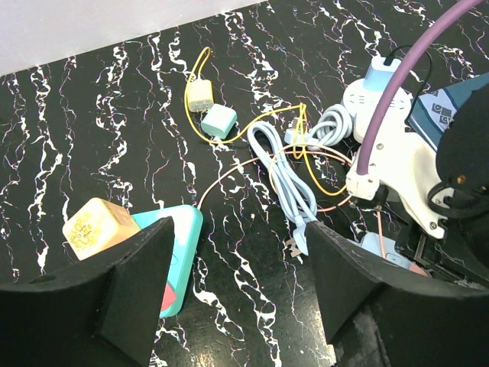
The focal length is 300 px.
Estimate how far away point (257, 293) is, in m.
0.371
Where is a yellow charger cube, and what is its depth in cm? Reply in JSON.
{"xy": [200, 97], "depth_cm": 48.0}
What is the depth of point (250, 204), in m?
0.423
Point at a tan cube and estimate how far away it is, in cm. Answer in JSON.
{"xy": [95, 228], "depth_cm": 32.5}
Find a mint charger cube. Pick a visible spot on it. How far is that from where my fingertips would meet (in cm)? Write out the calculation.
Where the fingertips would meet: at (241, 225), depth ≈ 14.9 cm
Mint charger cube: at (220, 121), depth ≈ 45.7 cm
Forward = object depth − fingertip depth = 45.7 − 14.9 = 30.8 cm
Right of the fingertips ≈ -3.7 cm
Down from the fingertips ≈ -11.8 cm
Total distance = √(forward² + right² + down²) = √(30.8² + (-3.7)² + (-11.8)²) = 33.2 cm
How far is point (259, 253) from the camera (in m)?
0.392
